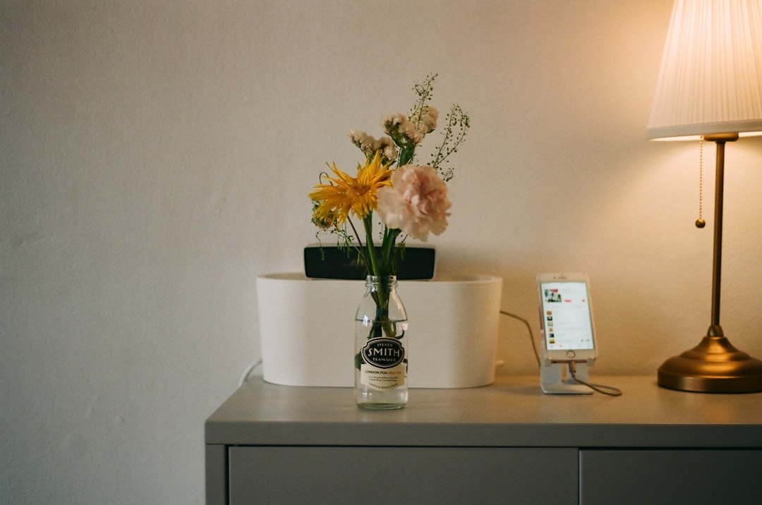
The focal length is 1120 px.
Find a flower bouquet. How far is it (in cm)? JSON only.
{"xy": [398, 222], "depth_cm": 132.2}
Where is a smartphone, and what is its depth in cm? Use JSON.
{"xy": [566, 317], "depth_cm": 153.3}
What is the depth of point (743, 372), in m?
1.504
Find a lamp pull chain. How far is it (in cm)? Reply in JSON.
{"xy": [701, 183], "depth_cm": 165.5}
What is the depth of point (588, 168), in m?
1.655
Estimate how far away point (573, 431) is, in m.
1.325
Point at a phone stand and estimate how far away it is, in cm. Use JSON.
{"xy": [563, 378], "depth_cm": 158.1}
